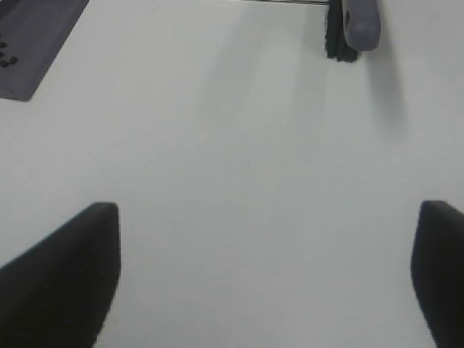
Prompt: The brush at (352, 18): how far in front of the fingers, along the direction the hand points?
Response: 0.283 m or so.

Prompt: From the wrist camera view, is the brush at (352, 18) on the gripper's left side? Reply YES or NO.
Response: NO

